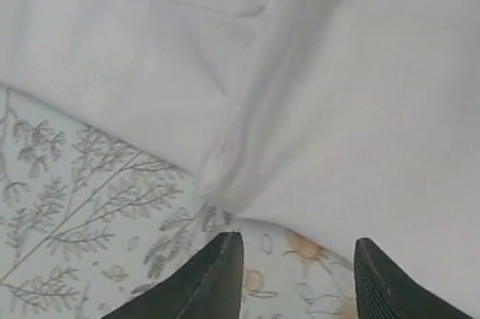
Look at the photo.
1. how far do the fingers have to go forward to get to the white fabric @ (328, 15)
~16.1 centimetres
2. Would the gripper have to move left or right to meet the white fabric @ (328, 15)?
Right
